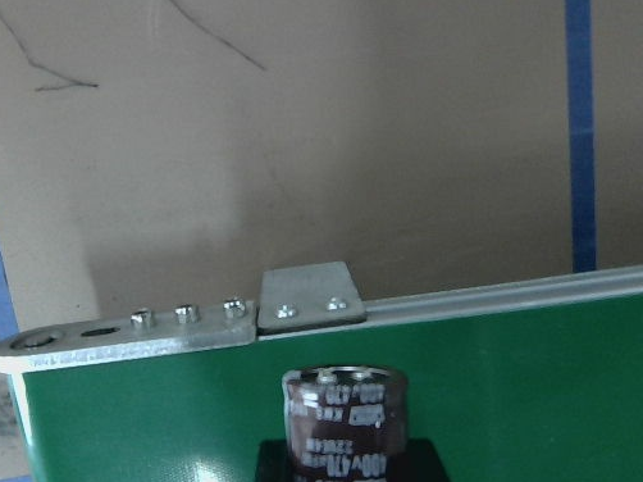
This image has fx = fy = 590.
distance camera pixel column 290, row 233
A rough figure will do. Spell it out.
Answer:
Twenty-four centimetres.
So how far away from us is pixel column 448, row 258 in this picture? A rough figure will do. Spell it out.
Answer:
Twenty-five centimetres.
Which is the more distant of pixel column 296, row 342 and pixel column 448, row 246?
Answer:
Pixel column 448, row 246.
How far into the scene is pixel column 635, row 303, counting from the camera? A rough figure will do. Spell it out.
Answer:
Eighteen centimetres.
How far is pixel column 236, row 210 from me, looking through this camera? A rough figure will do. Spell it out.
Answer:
Twenty-four centimetres.
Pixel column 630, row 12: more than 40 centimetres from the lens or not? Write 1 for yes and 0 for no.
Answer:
0
